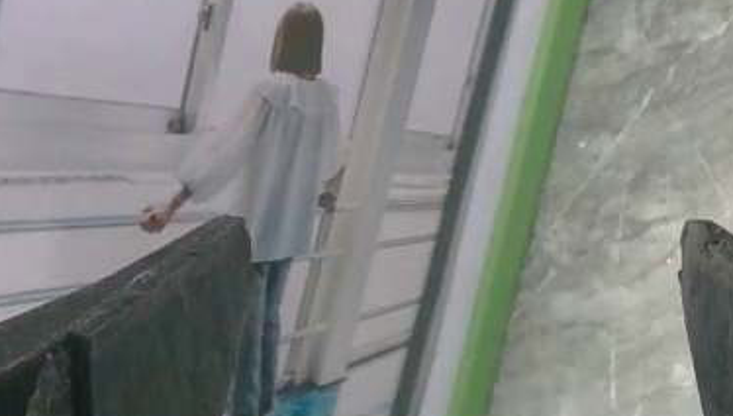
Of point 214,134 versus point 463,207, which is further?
point 463,207

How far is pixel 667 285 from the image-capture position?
399 mm

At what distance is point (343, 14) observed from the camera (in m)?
0.335

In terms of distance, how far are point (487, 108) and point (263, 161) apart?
0.121m

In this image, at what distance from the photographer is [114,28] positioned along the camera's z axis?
11.13 inches

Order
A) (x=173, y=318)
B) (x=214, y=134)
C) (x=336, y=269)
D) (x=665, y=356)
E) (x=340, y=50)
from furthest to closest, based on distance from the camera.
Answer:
(x=665, y=356) → (x=336, y=269) → (x=340, y=50) → (x=214, y=134) → (x=173, y=318)

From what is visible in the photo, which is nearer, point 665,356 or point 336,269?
point 336,269

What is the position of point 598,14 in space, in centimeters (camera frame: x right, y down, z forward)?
(11.9, -9.8, 41.7)

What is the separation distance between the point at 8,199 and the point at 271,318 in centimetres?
11.9

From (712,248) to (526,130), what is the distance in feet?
0.983

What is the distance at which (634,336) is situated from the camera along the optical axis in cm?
41.2

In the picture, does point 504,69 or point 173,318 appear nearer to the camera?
point 173,318

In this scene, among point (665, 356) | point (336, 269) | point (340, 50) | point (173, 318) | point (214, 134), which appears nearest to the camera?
point (173, 318)

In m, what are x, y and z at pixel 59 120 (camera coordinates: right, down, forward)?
(-0.094, -0.028, 0.281)

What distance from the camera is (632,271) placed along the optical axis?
1.346ft

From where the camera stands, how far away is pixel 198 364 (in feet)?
0.429

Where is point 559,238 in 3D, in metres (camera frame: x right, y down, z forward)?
(0.101, 0.016, 0.436)

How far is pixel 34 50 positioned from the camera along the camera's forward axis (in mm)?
270

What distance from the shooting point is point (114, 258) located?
309 mm

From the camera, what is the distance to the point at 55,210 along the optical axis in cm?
29.0

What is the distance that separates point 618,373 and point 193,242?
331 millimetres

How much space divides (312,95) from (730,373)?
245mm
